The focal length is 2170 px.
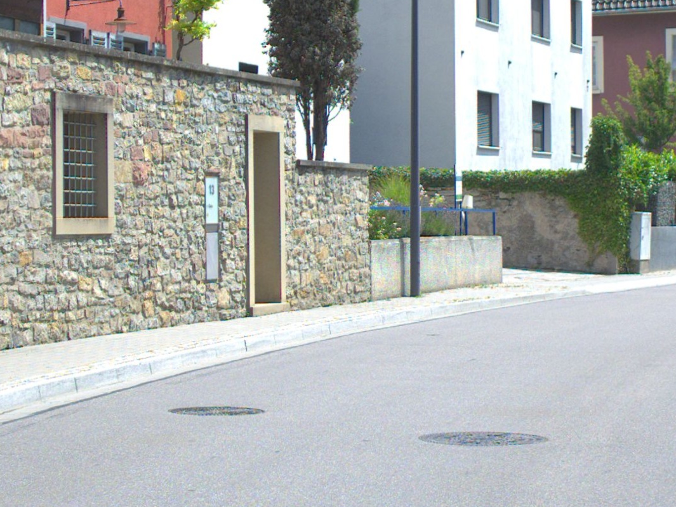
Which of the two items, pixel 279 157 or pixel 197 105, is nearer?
pixel 197 105

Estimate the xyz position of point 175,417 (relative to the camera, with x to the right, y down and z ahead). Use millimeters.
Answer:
(-1173, 1176, 15672)

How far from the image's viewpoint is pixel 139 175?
2257 centimetres

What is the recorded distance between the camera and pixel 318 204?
27793mm

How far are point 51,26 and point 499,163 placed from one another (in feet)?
89.0

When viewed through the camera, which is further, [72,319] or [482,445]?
[72,319]

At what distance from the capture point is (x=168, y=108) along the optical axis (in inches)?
921

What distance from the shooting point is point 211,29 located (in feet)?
101

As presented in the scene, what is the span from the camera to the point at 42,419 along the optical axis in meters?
15.5

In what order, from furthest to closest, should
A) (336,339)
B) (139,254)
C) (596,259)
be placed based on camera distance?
1. (596,259)
2. (336,339)
3. (139,254)

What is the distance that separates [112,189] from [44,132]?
1.77 meters

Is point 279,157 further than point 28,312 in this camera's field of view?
Yes

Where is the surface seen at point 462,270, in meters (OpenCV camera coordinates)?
(1.99, 0.27, 34.75)

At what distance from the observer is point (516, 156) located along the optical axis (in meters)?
50.8

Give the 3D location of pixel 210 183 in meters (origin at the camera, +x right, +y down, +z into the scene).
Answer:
(-1.44, -0.78, 24.51)

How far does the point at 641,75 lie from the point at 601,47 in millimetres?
5990

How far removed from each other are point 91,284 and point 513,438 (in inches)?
304

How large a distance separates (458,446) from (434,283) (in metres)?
18.4

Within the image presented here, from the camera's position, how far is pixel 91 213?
22.2 meters

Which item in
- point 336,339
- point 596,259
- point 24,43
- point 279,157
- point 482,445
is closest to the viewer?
point 482,445

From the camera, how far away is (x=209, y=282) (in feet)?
80.3

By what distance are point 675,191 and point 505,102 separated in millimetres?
5063

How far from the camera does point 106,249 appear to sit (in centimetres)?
2185
